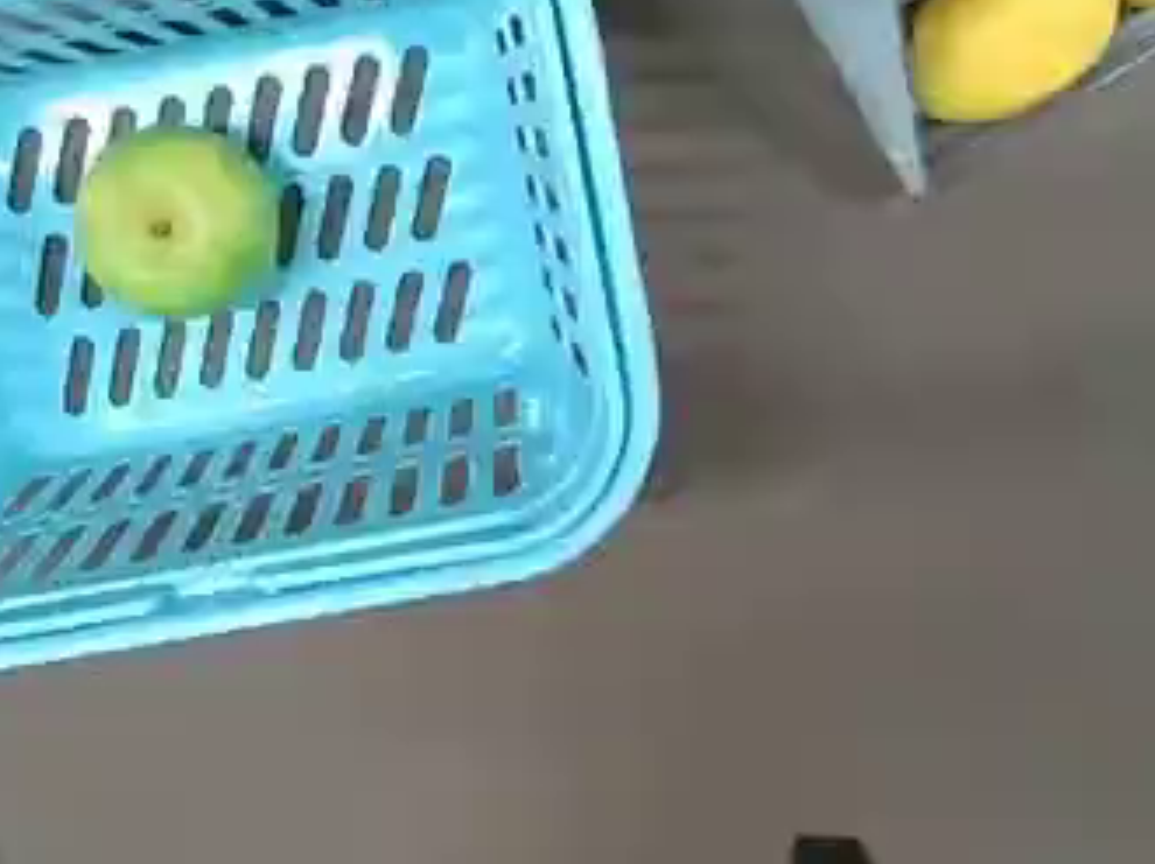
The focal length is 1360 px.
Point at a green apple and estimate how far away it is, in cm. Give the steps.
Pixel: (180, 222)
Edges: (75, 222), (278, 222)
Size in the image = 278 - 75 = 203 px
True size ≈ 8.2 cm
Depth = focal length · true size / size in the image = 1360 · 8.2 / 203 = 54.9 cm
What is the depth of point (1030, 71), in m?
0.52
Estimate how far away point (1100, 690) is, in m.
0.64
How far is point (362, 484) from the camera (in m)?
0.52
